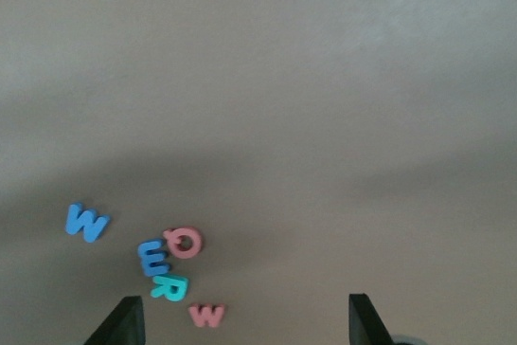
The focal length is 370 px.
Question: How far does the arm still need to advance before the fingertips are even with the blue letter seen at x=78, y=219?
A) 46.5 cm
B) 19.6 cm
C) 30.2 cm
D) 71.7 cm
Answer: B

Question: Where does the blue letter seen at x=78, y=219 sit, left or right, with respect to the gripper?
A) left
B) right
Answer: A

